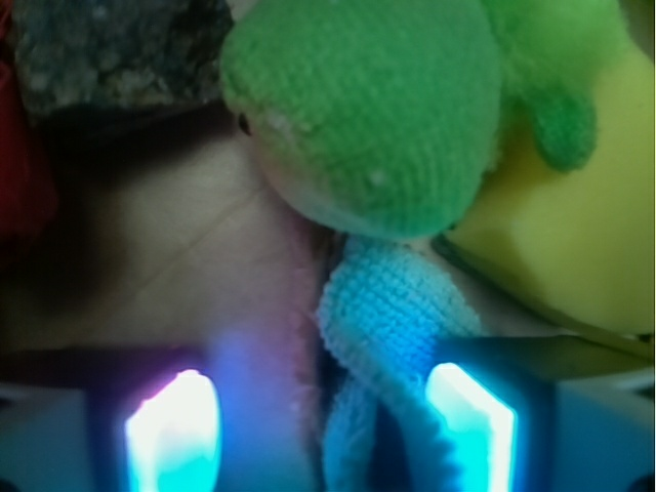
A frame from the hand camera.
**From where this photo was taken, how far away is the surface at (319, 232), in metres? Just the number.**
0.069

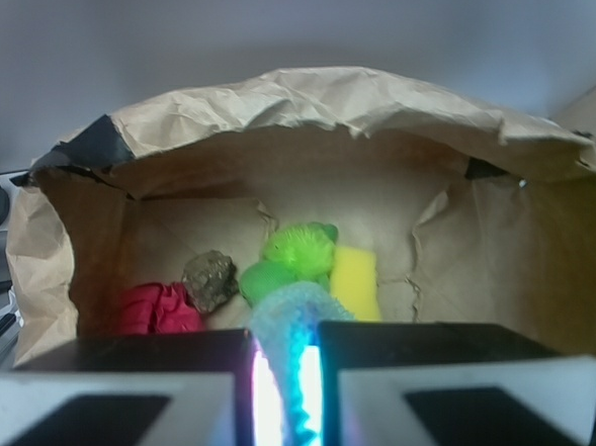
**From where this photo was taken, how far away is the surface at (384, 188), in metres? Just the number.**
0.243

